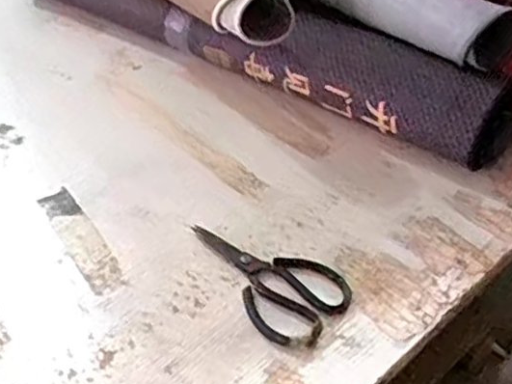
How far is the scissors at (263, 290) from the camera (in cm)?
72.9
